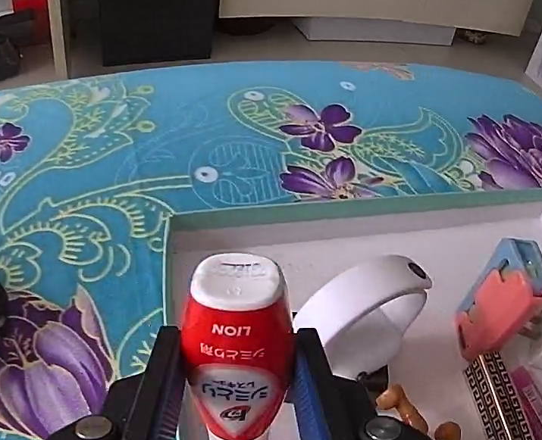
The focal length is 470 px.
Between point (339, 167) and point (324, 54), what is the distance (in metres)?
1.207

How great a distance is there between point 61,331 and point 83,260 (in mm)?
47

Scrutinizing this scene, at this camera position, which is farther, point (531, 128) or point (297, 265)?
point (531, 128)

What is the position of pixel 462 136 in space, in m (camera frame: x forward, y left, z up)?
(0.389, -0.173, 0.074)

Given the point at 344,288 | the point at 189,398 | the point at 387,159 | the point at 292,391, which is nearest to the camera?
the point at 292,391

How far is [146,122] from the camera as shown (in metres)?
0.338

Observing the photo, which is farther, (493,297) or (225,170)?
(225,170)

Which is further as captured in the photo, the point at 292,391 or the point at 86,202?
the point at 86,202

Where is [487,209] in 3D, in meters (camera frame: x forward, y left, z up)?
(0.309, -0.156, 0.007)

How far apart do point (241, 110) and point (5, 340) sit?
24.5 cm

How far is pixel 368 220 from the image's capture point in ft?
0.941

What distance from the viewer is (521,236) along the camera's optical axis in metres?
0.315

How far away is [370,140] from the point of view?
0.367 meters

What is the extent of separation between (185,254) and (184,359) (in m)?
0.157

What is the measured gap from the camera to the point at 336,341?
171 millimetres

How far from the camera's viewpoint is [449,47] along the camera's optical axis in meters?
1.679

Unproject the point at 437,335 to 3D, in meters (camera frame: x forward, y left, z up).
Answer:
(0.248, -0.096, -0.065)

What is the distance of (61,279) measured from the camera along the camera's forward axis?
243mm

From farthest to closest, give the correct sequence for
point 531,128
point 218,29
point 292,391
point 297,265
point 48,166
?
point 218,29, point 531,128, point 48,166, point 297,265, point 292,391

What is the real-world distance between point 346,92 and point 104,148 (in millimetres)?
217

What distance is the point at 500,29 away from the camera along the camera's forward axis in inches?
64.36

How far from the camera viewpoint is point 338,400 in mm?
90
